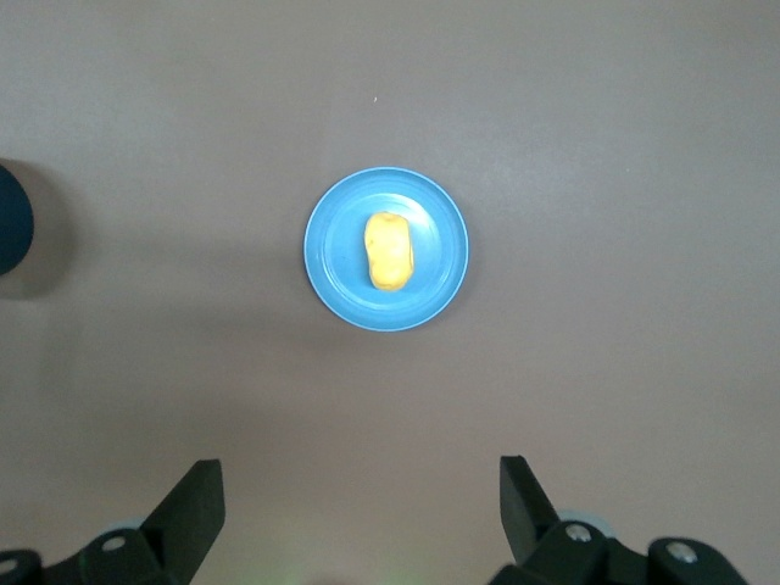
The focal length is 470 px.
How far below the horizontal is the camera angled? 80°
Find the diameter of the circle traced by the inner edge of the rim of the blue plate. 0.18 m
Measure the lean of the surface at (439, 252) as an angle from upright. 79°
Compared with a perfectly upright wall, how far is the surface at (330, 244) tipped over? 75°
